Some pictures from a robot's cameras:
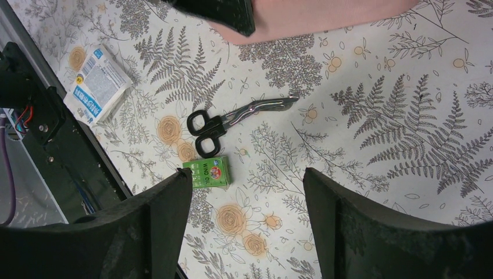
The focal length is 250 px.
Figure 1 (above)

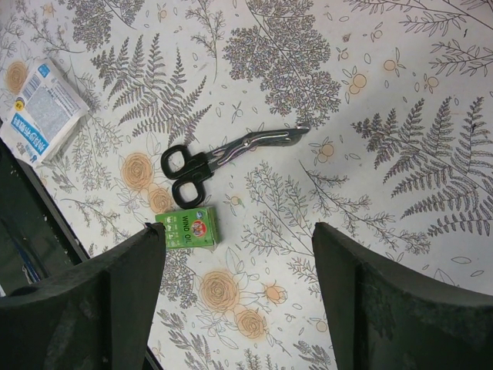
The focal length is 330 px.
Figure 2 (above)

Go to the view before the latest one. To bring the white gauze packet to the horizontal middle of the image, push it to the right.
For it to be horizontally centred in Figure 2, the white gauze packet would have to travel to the right.
